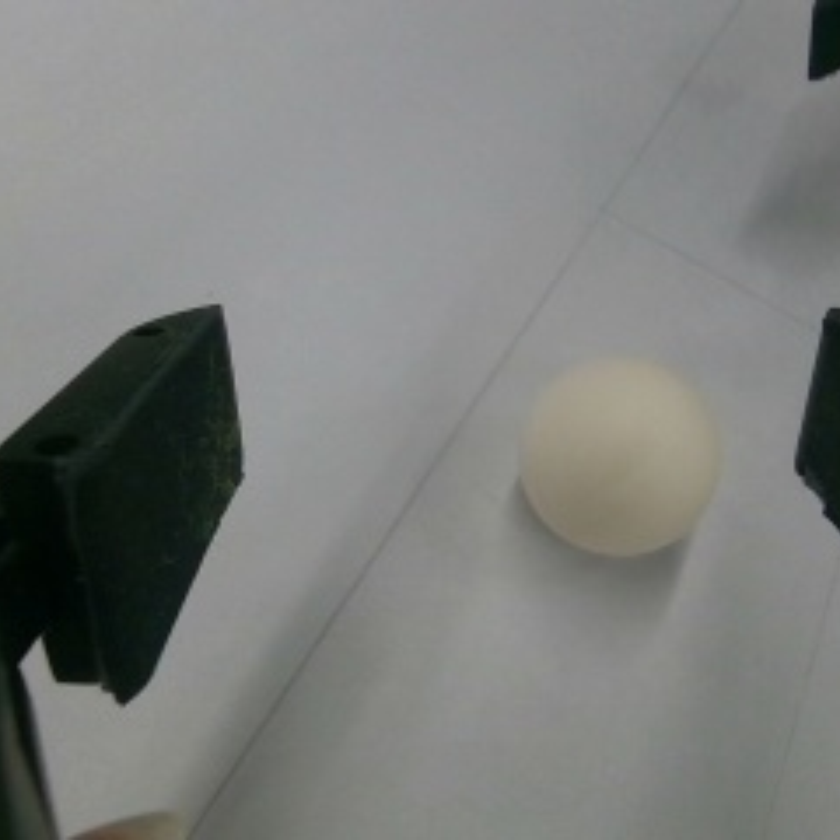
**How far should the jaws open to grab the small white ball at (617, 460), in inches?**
~1.5 in

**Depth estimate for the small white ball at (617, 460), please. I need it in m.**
~0.137 m

